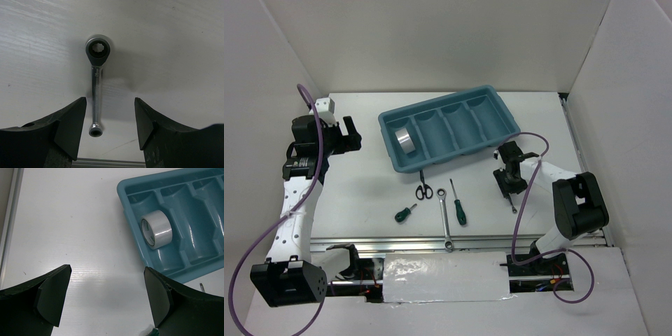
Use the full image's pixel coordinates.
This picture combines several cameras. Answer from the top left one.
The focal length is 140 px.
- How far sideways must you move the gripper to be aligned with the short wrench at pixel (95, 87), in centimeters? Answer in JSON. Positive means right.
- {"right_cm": -1.5}
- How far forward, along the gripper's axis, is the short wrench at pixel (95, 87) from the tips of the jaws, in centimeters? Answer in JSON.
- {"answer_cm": 0.7}
